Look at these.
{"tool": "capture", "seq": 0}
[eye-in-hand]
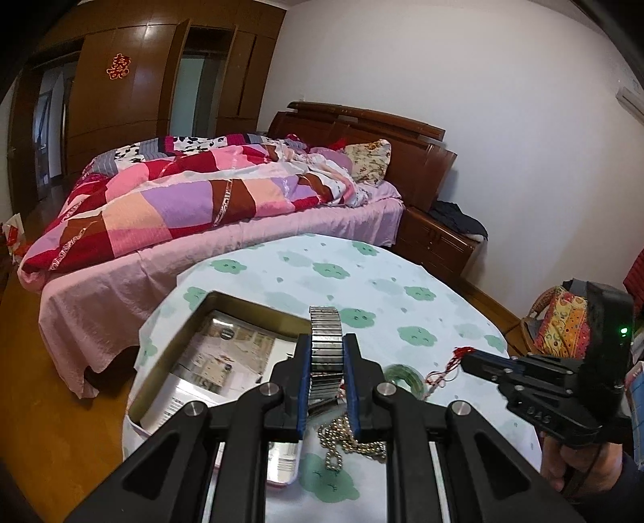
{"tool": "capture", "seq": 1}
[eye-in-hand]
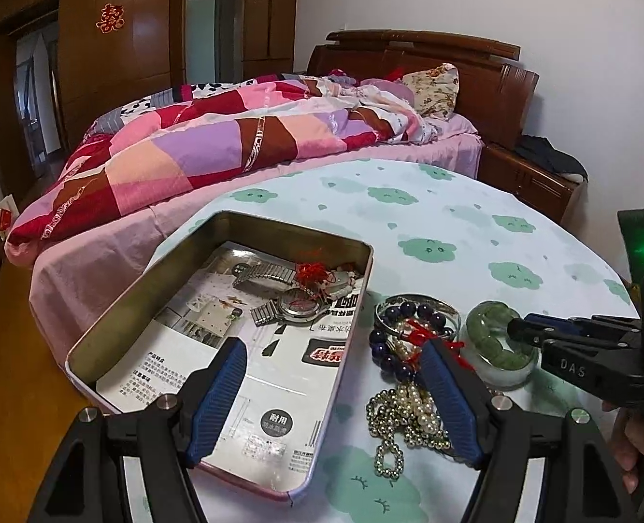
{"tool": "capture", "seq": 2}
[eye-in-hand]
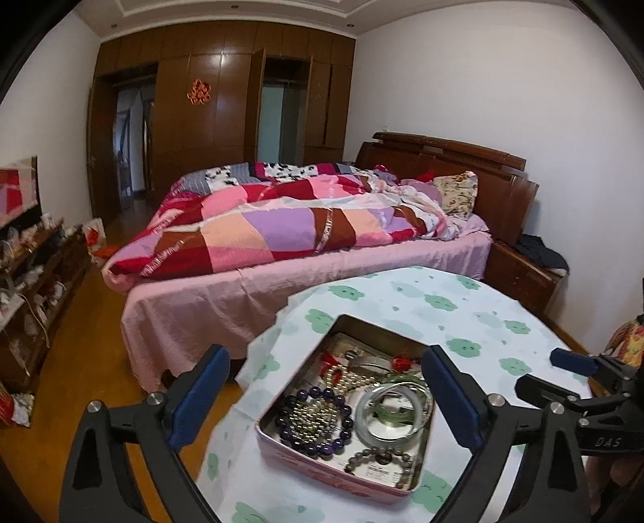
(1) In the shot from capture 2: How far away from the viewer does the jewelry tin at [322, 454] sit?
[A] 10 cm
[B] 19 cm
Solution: B
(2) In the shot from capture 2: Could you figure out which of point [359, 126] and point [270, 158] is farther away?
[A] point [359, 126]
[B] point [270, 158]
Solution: B
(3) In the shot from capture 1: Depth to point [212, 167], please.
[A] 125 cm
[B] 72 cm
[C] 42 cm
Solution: B
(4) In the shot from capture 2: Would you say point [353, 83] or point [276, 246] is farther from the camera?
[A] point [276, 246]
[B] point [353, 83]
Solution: B
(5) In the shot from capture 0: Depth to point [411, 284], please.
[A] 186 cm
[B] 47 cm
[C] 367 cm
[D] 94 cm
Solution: B
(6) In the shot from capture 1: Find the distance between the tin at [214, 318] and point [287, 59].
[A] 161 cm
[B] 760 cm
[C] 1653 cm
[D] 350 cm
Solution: D
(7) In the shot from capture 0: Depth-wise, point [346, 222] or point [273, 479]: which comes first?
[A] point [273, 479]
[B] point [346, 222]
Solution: A
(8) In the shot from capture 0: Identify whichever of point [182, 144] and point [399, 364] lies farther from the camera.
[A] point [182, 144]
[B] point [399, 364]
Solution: A
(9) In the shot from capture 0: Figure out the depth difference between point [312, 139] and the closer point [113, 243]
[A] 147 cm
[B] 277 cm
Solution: A
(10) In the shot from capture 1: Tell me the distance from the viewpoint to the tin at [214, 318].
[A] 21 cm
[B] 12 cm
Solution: A
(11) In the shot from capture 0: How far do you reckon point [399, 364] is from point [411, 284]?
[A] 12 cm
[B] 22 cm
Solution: B
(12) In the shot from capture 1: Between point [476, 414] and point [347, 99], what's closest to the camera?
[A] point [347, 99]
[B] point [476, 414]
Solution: B
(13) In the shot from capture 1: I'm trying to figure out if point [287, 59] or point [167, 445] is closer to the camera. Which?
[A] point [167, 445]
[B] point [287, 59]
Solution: A
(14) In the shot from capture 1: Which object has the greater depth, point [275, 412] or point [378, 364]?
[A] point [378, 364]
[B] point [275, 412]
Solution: A
